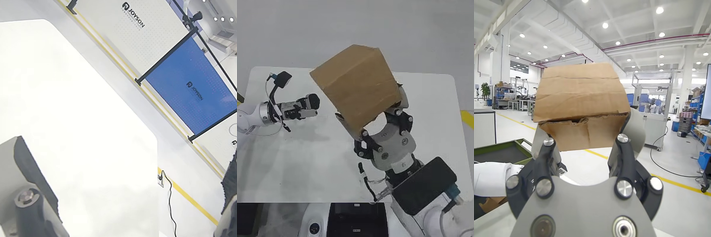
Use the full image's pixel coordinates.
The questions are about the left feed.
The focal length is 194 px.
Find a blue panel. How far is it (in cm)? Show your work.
Location: (175, 79)
Endpoints: (169, 106), (216, 72)
Apparent size = √((216 − 169)² + (106 − 72)²) = 58 px
True size ≈ 89.2 cm
Depth = focal length × true size ÷ apparent size = 194 × 89.2 ÷ 58 = 298.4 cm
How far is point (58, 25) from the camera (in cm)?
218.6
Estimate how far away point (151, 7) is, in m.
2.535
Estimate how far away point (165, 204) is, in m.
1.763
